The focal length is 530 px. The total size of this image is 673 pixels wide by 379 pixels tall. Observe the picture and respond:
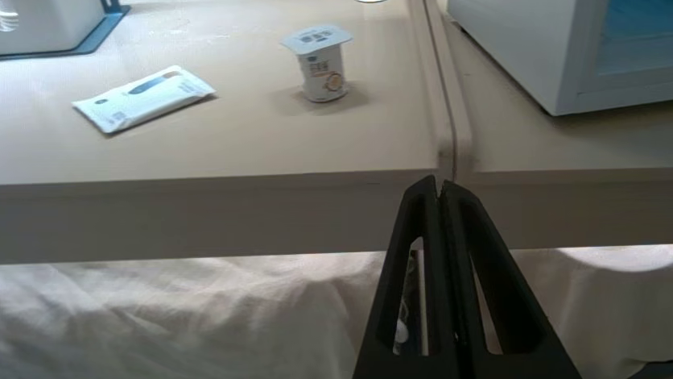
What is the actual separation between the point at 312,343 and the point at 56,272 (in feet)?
1.347

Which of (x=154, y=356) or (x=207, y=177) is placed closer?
(x=207, y=177)

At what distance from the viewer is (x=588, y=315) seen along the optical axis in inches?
27.86

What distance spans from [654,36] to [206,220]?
48.1 centimetres

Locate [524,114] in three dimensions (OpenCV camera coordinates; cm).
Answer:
(18.9, -7.5, 51.8)

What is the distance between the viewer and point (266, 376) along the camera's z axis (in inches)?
30.50

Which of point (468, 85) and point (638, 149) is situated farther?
point (468, 85)

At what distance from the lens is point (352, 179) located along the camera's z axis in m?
0.464

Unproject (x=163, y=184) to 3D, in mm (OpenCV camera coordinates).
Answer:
(-149, -3, 479)

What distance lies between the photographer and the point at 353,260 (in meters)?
0.752

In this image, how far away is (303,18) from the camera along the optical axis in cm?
79.7

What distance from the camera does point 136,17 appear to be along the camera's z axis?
2.802ft

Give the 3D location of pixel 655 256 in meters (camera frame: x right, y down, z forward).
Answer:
(0.437, 0.092, 0.675)

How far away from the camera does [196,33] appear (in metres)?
0.775

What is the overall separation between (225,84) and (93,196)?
8.12 inches

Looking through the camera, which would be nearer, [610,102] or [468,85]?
[610,102]

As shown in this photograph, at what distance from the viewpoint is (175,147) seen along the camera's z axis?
51.9 cm

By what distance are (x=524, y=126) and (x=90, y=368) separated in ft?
2.352

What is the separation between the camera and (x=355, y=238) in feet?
1.658

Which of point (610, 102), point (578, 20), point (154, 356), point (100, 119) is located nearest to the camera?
point (578, 20)

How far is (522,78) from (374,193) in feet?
0.684

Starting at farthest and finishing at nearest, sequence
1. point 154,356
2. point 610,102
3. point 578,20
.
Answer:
point 154,356, point 610,102, point 578,20

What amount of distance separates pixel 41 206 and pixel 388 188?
31.0cm
